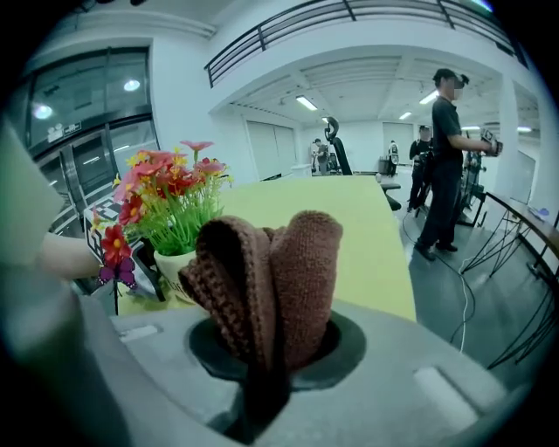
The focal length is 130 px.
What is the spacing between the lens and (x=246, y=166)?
353.0cm

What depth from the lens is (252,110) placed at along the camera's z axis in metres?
3.213

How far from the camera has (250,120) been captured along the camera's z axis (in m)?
3.248

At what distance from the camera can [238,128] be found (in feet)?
9.896

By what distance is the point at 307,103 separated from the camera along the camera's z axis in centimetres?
256.9

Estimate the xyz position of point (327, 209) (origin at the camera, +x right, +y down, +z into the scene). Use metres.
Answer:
(0.137, -0.046, 0.372)

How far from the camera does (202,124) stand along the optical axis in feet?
7.223

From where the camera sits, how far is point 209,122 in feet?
7.612

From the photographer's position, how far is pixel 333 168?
5.940m

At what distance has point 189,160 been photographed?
2200mm

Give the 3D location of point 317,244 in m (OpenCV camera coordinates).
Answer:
(0.020, 0.011, 0.072)
